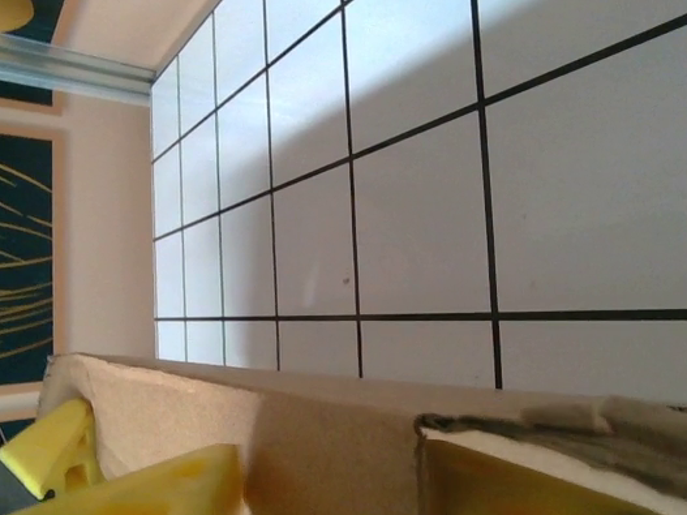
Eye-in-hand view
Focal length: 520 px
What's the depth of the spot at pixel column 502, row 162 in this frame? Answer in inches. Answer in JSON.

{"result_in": 9.4}

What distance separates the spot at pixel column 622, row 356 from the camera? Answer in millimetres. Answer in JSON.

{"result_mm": 194}

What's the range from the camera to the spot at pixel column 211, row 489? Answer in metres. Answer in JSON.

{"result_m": 0.072}

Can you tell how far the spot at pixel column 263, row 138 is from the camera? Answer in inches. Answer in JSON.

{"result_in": 16.4}

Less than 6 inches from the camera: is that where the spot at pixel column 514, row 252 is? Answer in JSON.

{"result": false}

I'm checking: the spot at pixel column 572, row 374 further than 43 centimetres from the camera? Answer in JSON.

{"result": false}

